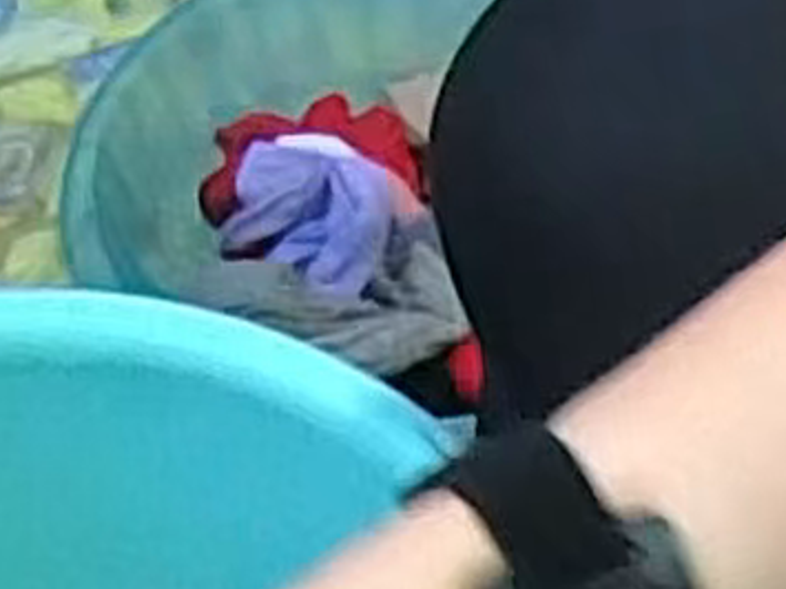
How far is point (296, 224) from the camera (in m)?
0.872
